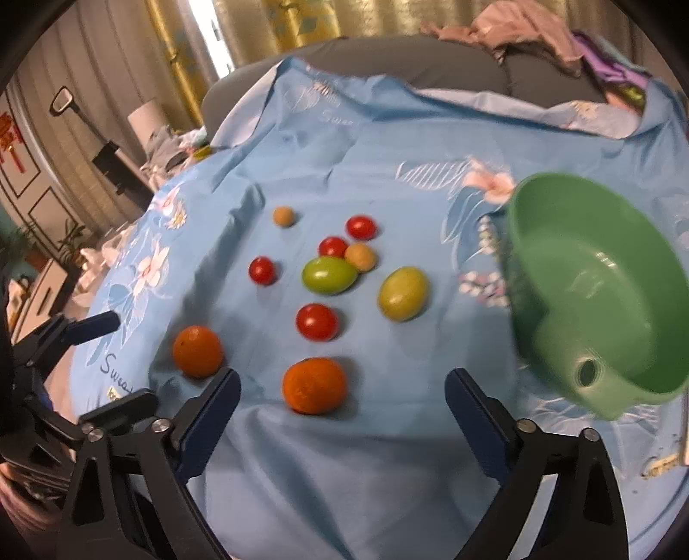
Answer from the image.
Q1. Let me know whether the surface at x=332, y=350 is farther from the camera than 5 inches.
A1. Yes

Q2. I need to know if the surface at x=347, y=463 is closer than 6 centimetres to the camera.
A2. No

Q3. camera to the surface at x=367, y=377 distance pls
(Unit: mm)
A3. About 180 millimetres

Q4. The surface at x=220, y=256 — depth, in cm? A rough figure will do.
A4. About 27 centimetres

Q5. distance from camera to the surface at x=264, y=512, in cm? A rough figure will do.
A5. About 12 centimetres

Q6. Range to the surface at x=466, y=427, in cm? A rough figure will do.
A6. About 9 centimetres

